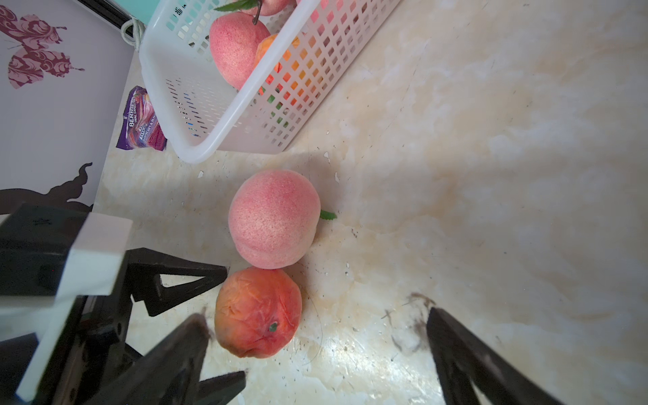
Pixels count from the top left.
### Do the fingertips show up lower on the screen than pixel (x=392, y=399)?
No.

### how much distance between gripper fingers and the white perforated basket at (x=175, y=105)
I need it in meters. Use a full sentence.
From the end effector fingertips to the white perforated basket at (x=175, y=105) it is 0.25 meters.

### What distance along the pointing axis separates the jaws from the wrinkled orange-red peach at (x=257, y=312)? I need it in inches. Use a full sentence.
Along the gripper's pointing direction, the wrinkled orange-red peach at (x=257, y=312) lies ahead of the fingertips by 2 inches.

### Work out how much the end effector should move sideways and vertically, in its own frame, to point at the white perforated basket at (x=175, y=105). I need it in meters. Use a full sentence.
In the tool frame, pointing the fingers straight at the white perforated basket at (x=175, y=105) calls for a shift of 0.15 meters to the left and 0.06 meters up.

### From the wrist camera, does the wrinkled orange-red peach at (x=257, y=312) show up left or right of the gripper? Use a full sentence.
To center on the wrinkled orange-red peach at (x=257, y=312), the arm must translate left.

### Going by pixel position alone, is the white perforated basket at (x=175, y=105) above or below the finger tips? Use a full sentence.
In the image, the white perforated basket at (x=175, y=105) is above the finger tips.

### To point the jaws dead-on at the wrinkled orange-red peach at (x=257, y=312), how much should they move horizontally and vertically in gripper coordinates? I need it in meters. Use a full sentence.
The in-plane displacement from the gripper axis to the wrinkled orange-red peach at (x=257, y=312) amounts to 0.05 meters to the left and 0.07 meters down.

